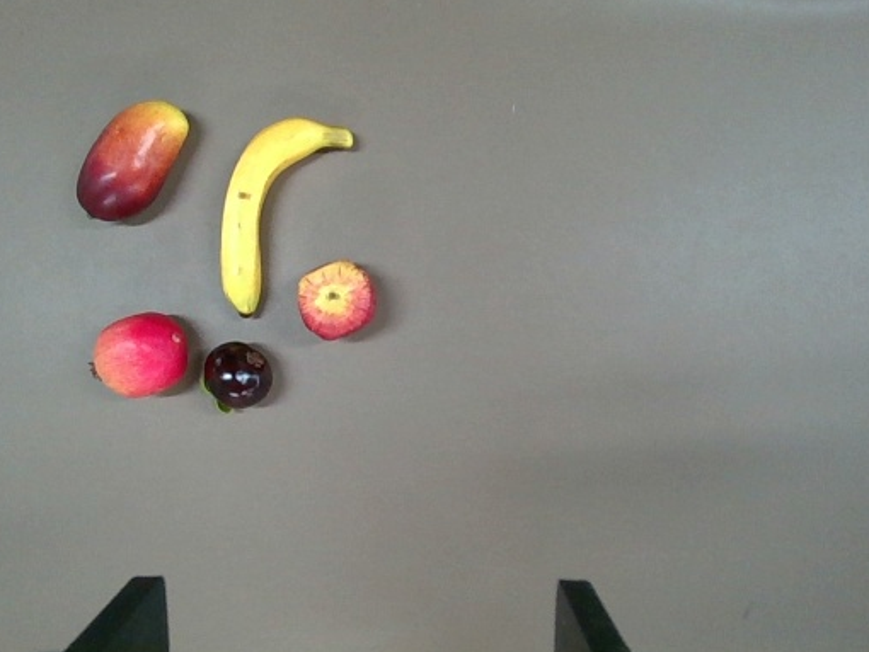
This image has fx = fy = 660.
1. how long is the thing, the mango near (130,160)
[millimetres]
116 mm.
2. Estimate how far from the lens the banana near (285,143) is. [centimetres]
57.8 cm.
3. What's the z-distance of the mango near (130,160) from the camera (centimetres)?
56.4 cm.
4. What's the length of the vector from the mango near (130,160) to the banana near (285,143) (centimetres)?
13.3 cm.
